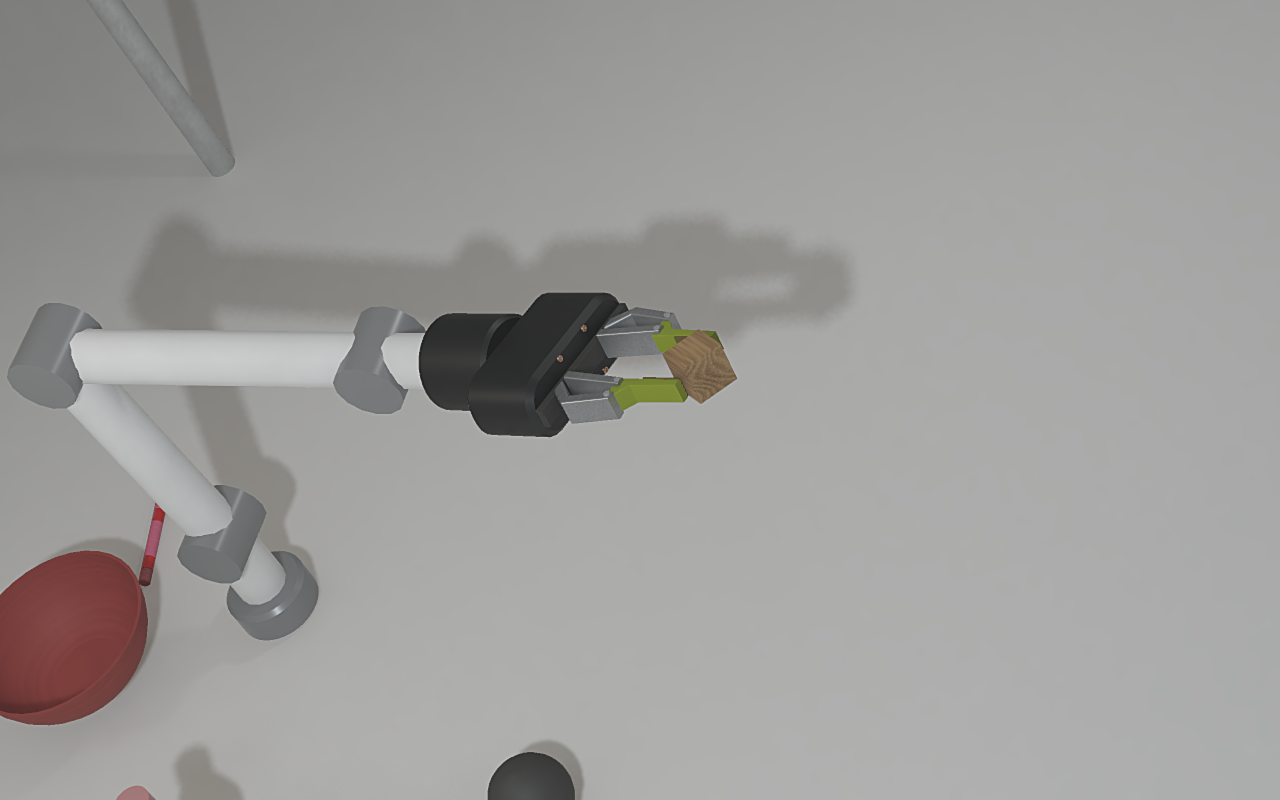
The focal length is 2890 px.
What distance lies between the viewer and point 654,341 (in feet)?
6.714

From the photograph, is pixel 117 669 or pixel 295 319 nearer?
pixel 117 669

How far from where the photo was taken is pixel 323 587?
8.068 feet

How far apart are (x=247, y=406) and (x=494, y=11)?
499 mm

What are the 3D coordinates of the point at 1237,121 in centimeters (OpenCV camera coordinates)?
(49.5, -23.1, 239.0)

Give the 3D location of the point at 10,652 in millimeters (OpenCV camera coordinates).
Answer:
(-548, 220, 2510)

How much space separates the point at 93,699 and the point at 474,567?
13.27 inches

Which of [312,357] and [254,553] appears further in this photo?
[254,553]

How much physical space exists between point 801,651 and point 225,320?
770 millimetres

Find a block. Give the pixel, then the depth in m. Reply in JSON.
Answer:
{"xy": [700, 365], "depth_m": 1.981}

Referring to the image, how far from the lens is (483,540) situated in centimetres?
242.2

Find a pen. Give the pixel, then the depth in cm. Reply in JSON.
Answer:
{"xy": [151, 546], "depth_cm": 255.7}

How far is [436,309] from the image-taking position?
8.605 ft

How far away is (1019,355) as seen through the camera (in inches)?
91.45

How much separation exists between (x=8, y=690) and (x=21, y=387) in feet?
1.246

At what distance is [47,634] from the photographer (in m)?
2.527

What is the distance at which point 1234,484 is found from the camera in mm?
2163

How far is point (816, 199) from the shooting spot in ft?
8.278

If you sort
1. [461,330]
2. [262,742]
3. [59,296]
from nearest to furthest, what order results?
[461,330]
[262,742]
[59,296]
